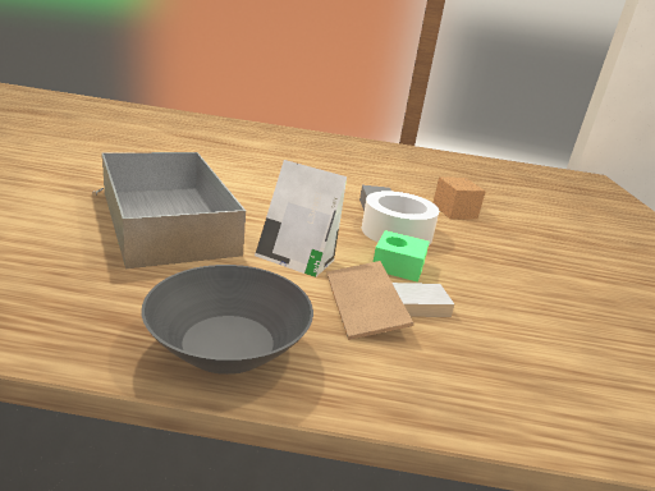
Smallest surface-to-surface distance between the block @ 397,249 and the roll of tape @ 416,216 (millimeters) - 25 mm
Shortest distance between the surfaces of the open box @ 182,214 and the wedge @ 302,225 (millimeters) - 15 mm
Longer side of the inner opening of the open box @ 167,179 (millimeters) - 240 mm
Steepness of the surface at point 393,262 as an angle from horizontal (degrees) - 90 deg
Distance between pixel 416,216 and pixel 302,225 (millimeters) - 184 mm
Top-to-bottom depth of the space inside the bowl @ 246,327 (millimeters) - 42 mm
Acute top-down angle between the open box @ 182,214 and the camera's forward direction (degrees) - 31 deg
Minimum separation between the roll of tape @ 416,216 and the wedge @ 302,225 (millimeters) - 99 mm
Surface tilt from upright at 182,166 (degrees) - 0 deg
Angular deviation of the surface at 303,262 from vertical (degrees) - 25 deg
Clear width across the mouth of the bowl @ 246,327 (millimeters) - 150 mm
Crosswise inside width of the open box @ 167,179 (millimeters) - 138 mm
